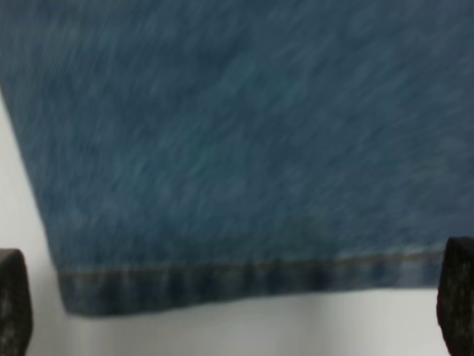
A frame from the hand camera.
To get my fingers lined up with the denim hem at <127, 291>, which way and how far do I move sideways in meters?
Answer:
Something like 0.036 m to the left.
From the hand camera, give the denim hem at <127, 291>'s vertical offset from the gripper centerline. Report lengths in meters.
Answer:
Should be 0.044 m down.
Moving forward 0.1 m along where it's aimed, does the hand stay short of the denim hem at <127, 291>? Write 1 for yes and 0 for no.
Answer:
0
